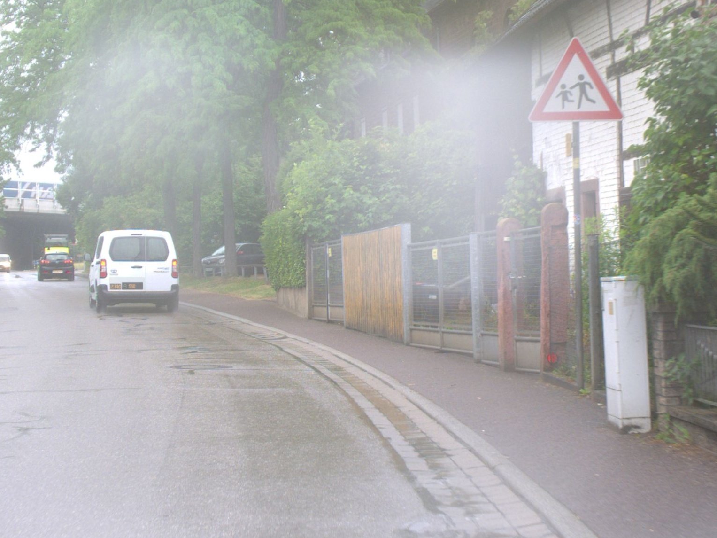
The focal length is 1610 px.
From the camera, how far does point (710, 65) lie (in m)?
11.5

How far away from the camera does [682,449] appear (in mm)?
10551

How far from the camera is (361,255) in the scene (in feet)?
86.4

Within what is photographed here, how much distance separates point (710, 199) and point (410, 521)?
4.31 meters

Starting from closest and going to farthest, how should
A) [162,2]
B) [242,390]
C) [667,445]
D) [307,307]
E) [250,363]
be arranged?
1. [667,445]
2. [242,390]
3. [250,363]
4. [307,307]
5. [162,2]

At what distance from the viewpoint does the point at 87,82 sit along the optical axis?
187ft

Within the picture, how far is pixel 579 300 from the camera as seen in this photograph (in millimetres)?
15997

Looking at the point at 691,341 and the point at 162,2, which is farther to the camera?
the point at 162,2

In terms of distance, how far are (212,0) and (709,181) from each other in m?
28.3

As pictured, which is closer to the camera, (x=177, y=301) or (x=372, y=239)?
(x=372, y=239)

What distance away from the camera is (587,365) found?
48.5ft

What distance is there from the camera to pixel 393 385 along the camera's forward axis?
16534mm

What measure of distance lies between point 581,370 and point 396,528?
7.63 m

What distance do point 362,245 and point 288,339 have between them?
2.38 meters

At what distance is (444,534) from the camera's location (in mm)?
8302

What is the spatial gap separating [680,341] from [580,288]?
16.2 feet

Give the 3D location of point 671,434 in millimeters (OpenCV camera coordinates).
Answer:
(2177, 1144, 11268)

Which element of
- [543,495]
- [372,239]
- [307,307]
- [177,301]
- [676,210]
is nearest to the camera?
[543,495]

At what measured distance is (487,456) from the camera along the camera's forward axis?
10.8 meters

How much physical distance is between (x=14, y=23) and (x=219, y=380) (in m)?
50.9

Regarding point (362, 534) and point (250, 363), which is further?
point (250, 363)

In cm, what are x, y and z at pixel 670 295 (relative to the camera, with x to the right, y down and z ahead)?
(207, 17, 1073)

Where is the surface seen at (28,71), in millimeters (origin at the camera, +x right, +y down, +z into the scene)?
(-13104, -7807, 63665)
